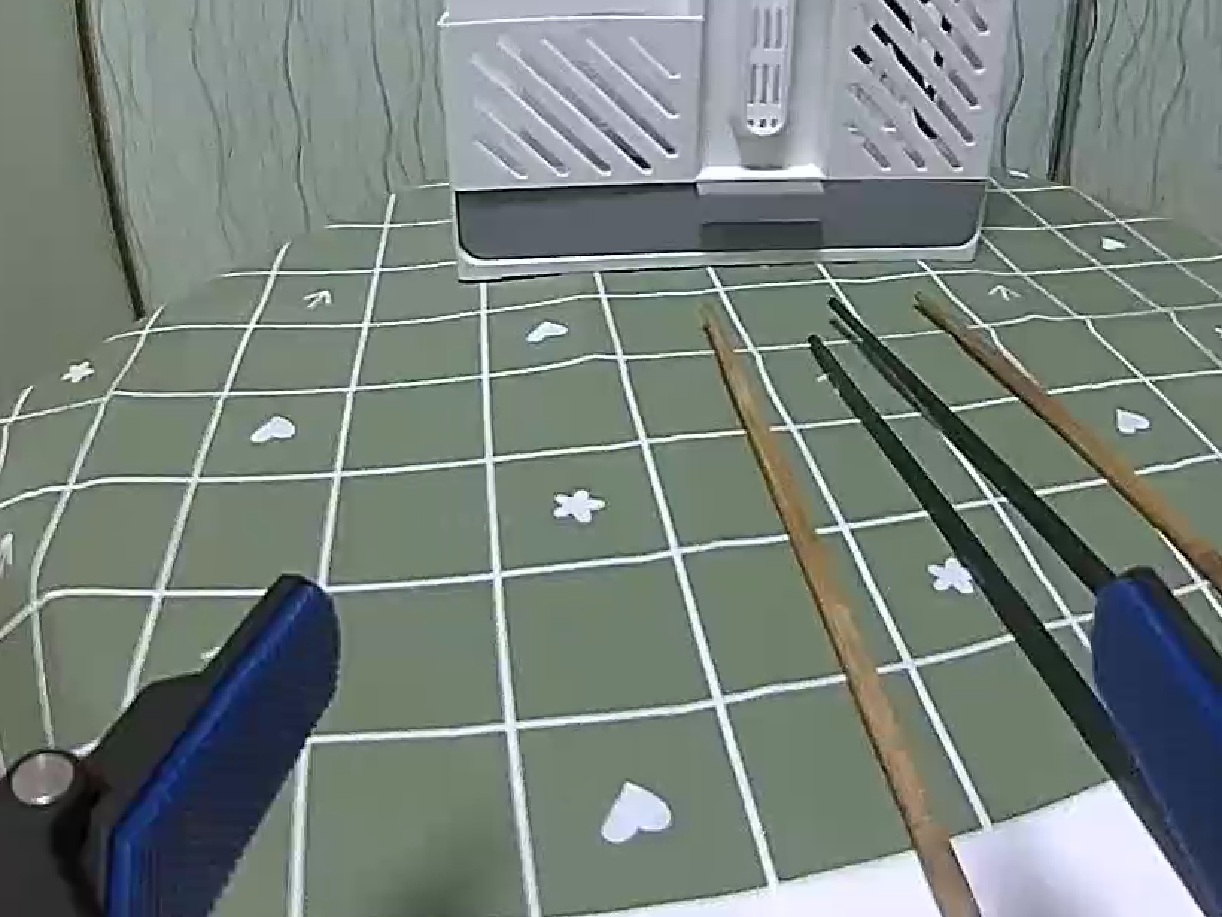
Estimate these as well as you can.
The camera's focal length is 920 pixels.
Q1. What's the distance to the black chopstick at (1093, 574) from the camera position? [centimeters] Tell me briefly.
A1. Around 23.5 centimeters.

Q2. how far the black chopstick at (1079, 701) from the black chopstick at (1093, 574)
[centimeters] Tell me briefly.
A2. Around 4.5 centimeters, point to point.

